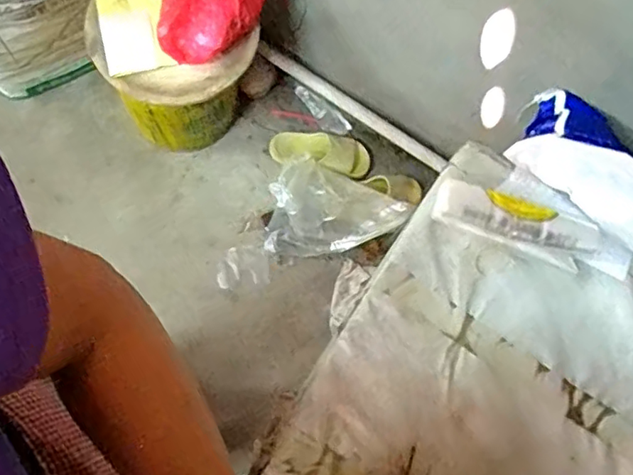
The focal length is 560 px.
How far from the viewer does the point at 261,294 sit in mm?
1235

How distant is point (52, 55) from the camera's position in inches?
45.87

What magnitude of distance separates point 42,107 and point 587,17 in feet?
3.69

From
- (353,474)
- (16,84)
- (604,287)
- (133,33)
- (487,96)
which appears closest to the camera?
(353,474)

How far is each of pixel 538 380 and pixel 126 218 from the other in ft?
3.01

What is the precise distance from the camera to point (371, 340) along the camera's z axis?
732 mm

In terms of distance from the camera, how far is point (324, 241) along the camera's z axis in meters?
1.27

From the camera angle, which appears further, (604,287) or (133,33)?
(133,33)

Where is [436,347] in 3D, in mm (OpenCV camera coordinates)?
(151, 140, 740)

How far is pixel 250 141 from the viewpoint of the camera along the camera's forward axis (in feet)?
4.32

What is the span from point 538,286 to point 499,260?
0.06m

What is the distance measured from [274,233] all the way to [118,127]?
452 millimetres

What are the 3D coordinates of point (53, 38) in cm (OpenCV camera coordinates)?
(-54.4, -41.1, 111.0)

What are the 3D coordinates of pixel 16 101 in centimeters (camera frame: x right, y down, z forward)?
(-70.9, -32.0, 126.5)

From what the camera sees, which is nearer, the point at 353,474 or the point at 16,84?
the point at 353,474

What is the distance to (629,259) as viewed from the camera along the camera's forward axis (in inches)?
31.04

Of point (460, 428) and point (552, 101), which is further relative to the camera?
point (552, 101)

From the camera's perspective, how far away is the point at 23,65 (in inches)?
45.90

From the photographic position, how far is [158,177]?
1.29m

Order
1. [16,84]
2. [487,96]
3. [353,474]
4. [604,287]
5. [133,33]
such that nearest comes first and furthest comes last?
[353,474], [604,287], [133,33], [487,96], [16,84]

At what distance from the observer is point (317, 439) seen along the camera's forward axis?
693 mm

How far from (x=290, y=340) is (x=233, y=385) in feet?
0.51

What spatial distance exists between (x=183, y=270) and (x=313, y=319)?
1.019 ft
